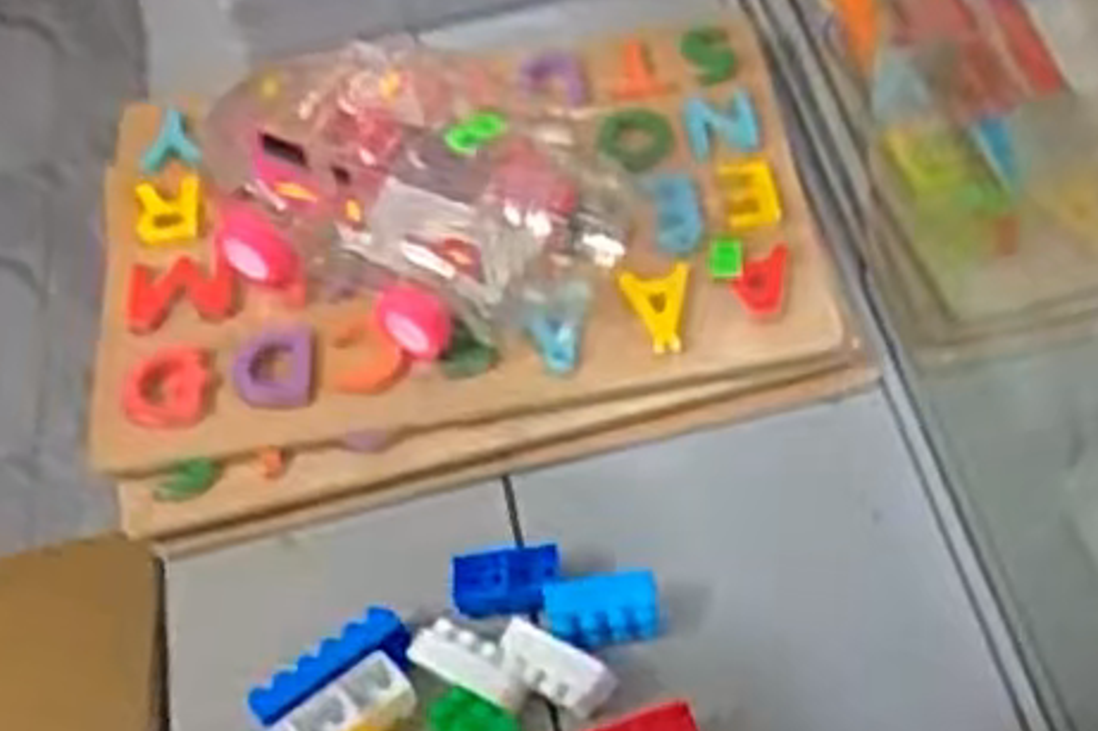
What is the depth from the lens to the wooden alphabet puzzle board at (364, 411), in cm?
62.9
